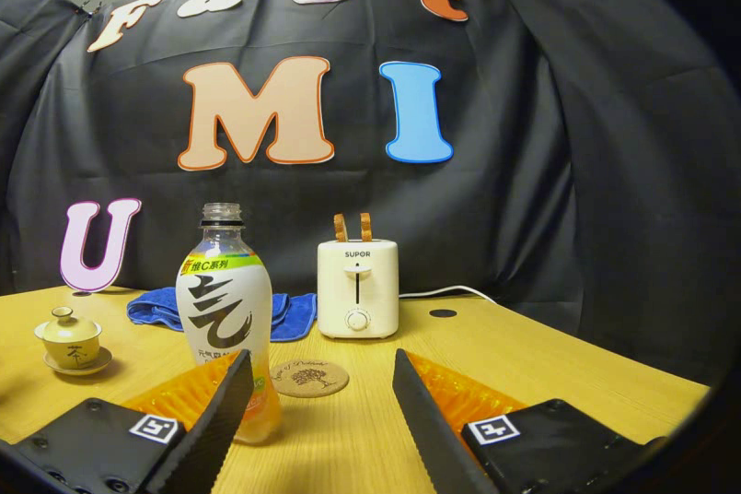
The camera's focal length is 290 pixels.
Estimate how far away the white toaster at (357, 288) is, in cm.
47.6
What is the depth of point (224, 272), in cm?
16.7
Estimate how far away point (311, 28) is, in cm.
75.8
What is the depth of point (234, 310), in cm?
16.4
